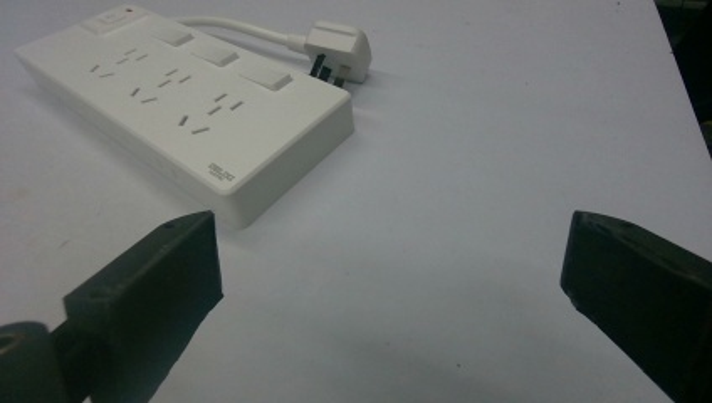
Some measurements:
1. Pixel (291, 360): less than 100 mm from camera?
nope
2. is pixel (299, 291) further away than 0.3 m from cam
nope
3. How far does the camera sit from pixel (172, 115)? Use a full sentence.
The estimated depth of pixel (172, 115) from the camera is 18.4 cm.
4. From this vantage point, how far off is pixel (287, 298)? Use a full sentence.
The range from the camera to pixel (287, 298) is 14.4 cm.
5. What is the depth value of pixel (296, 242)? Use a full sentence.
Looking through the camera, pixel (296, 242) is about 16.1 cm away.
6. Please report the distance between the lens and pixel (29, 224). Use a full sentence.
Relative to the camera, pixel (29, 224) sits at a depth of 17.4 cm.
